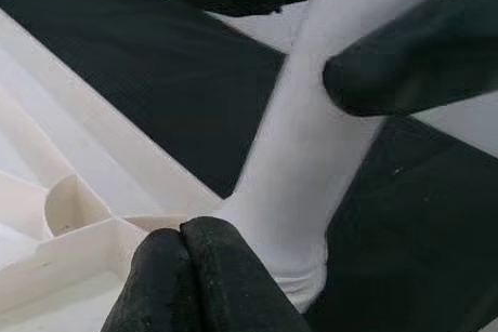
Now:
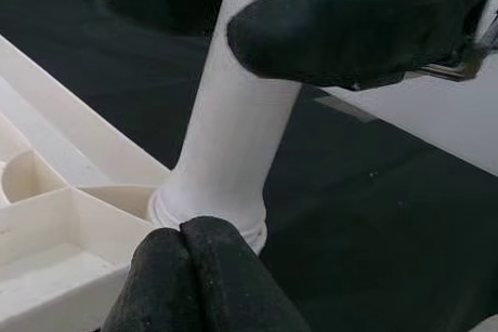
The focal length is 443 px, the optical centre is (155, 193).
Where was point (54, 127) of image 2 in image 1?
[95, 142]
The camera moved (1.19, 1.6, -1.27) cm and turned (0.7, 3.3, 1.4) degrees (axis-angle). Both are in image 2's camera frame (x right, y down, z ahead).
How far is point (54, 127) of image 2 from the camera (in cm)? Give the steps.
In image 1: (95, 142)
Lens distortion: small
With the camera's turn undone = (95, 142) rotated by (-0.7, -3.3, -1.4) degrees = (68, 149)
Shift in y = 149 - 127 = 22 px
Pixels from centre = 149 - 193 = -44 px
Depth = (focal length * move down - pixels from centre * move ahead) / shift = (443 * 1.6 - (-44) * (-1.27)) / 22 = (708.8 - 55.88) / 22 = 652.92 / 22 = 29.7 cm
